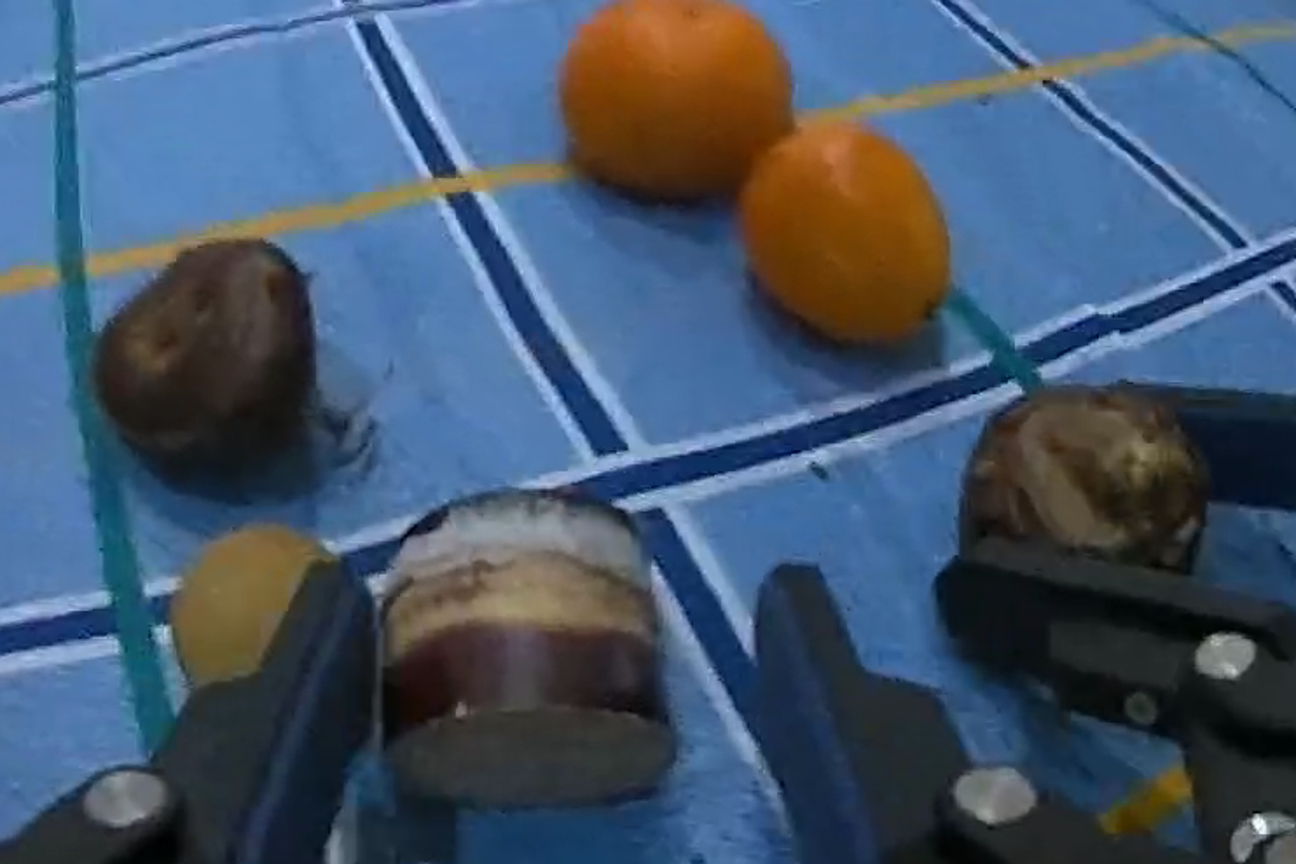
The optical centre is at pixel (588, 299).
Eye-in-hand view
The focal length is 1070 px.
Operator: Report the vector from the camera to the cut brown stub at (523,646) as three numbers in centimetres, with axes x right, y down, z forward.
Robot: -0.5, 3.5, 11.1
